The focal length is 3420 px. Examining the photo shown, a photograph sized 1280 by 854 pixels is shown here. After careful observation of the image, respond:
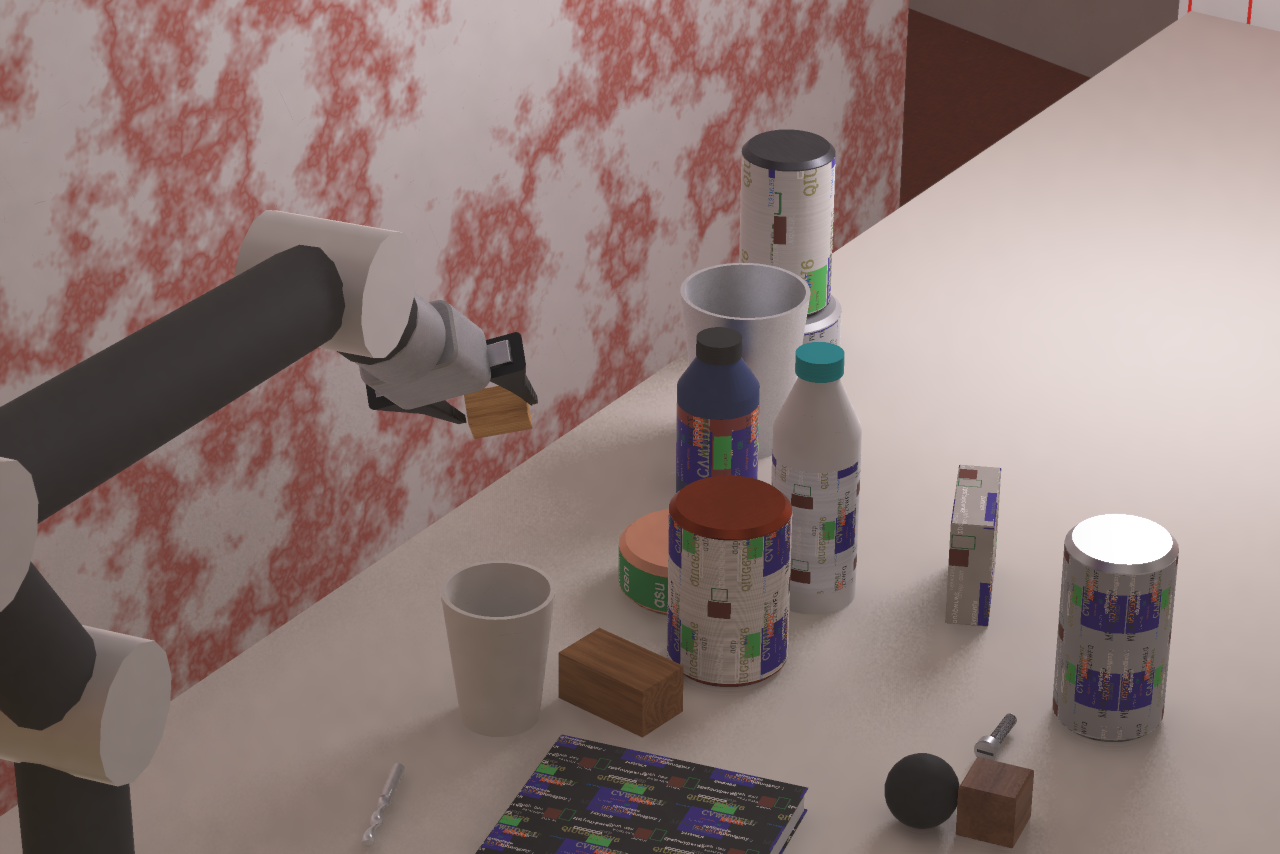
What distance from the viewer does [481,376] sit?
206.5 centimetres

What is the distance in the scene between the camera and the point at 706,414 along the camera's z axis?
87.61 inches

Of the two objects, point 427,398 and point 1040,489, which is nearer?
point 427,398

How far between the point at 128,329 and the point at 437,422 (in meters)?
0.42

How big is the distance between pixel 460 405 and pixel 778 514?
31.18 inches

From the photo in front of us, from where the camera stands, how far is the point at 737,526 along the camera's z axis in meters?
2.02

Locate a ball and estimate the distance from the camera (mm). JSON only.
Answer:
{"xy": [922, 790], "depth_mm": 1913}

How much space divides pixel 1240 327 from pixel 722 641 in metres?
0.63

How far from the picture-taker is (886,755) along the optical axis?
6.575ft

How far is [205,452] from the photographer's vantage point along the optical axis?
251.6 cm

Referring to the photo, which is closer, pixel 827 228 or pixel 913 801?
pixel 913 801

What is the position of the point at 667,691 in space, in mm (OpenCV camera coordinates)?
(16, 157, 2024)

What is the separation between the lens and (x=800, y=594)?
2.14 metres

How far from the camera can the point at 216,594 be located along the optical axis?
257.6cm

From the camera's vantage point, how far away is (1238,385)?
2.42 metres

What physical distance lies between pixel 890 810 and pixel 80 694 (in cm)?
50.8

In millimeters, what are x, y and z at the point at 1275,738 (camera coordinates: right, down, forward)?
(376, 184, 2022)

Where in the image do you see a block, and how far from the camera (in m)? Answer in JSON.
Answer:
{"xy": [620, 682], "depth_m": 2.014}

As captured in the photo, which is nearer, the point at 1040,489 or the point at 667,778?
the point at 667,778
